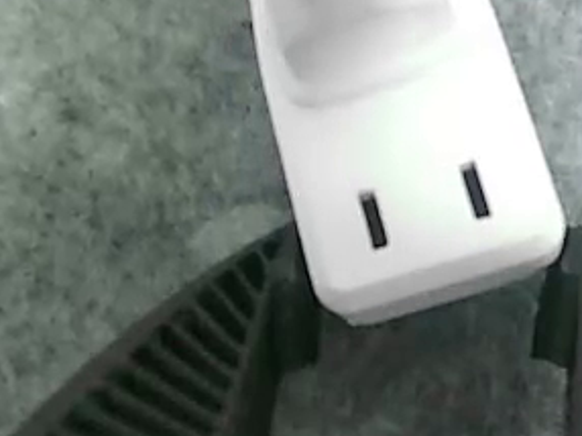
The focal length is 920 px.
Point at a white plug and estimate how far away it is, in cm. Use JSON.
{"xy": [420, 188], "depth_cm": 10.3}
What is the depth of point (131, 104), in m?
0.129
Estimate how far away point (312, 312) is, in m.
0.115
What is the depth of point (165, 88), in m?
0.130
